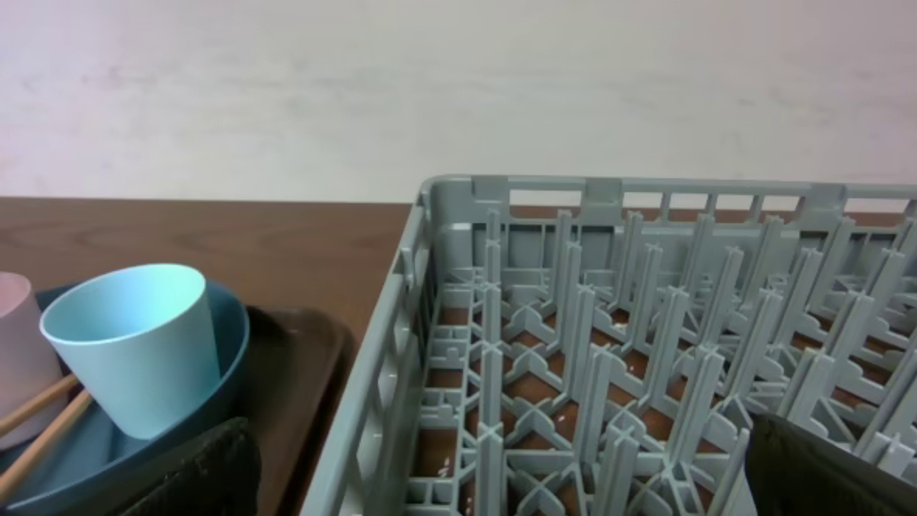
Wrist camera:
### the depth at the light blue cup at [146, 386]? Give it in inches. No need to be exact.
10 inches

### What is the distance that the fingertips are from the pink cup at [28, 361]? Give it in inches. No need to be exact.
12 inches

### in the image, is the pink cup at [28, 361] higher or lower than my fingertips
higher

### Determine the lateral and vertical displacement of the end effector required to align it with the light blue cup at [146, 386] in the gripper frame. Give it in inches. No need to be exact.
7 inches left, 4 inches down

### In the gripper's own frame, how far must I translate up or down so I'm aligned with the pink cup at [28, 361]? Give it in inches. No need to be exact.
3 inches down

